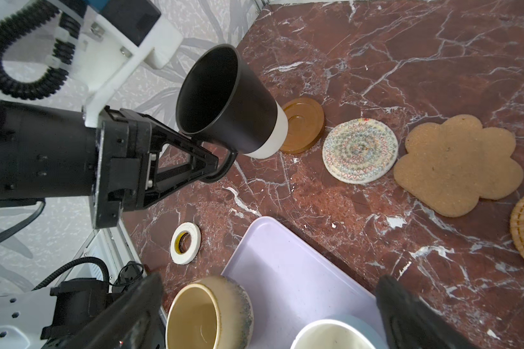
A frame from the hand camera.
How far is it from the fingertips to the black mug?
0.13 m
How would the gripper need to translate, in its own coordinates, for its tips to touch the tray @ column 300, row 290?
right: 0.05 m, down: 0.20 m and forward: 0.13 m
